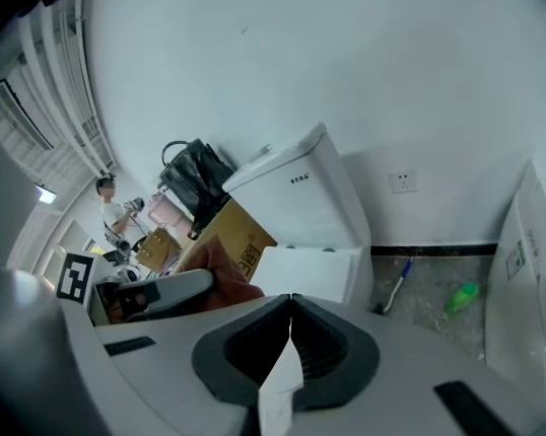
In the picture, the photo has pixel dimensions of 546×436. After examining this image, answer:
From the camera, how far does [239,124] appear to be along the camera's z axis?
52.3 centimetres

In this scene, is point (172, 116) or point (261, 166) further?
point (172, 116)

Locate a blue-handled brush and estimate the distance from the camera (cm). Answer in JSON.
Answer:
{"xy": [406, 270], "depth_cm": 53.0}

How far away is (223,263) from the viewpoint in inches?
6.97

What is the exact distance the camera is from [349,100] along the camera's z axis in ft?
0.965

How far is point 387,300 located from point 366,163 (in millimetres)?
583

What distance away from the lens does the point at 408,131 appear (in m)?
0.262

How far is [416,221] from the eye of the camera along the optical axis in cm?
42.2

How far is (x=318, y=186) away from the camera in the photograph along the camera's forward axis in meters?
0.295

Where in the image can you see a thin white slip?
(277, 384)

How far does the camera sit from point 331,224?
14.27 inches

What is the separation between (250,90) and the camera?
1.311ft

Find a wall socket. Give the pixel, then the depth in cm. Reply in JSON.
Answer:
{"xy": [404, 180], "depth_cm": 35.8}

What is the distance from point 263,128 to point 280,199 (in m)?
0.288

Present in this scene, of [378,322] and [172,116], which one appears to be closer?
[378,322]

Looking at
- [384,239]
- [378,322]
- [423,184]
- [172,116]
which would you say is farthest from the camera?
[172,116]

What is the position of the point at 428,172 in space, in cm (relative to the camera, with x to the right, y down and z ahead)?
(43.3, -13.0, 29.3)

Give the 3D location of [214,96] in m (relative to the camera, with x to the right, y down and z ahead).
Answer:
(-0.228, -0.445, 0.472)

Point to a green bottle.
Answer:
(463, 297)

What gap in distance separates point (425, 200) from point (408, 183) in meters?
0.095

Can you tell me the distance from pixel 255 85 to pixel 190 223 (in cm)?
60.8
